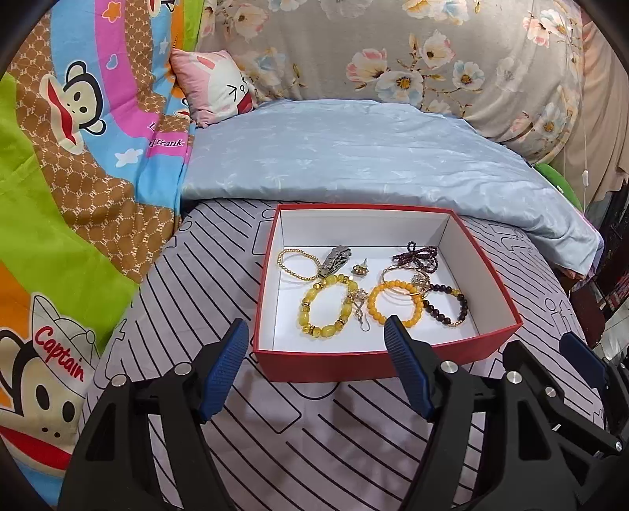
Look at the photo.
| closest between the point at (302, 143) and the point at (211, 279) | the point at (211, 279) |
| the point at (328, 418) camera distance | 7 inches |
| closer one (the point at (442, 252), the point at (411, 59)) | the point at (442, 252) |
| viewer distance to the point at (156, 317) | 9 inches |
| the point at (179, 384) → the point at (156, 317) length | 8 inches |
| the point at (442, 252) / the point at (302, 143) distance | 16 inches |
